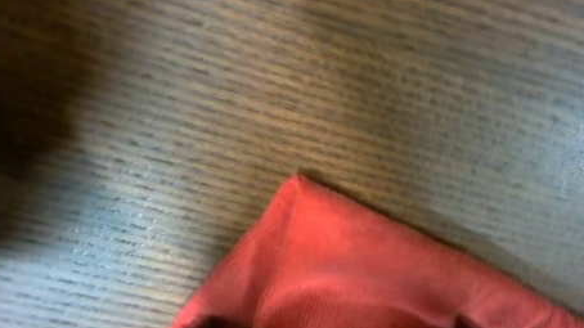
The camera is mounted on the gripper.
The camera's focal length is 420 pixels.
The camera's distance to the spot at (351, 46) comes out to 7.5 centimetres.
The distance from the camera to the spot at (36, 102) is 7.9 centimetres.
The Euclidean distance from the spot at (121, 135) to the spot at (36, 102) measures 1.5 centimetres.
